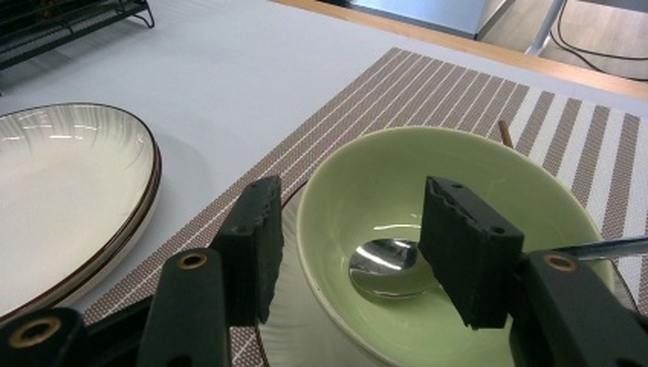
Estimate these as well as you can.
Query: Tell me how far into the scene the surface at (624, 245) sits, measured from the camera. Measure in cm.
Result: About 11.9 centimeters
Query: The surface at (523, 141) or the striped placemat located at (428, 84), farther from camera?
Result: The striped placemat located at (428, 84)
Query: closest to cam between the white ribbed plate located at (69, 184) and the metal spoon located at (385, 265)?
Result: The metal spoon
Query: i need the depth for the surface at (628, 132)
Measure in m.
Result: About 0.279 meters
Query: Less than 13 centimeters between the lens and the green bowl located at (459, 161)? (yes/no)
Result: No
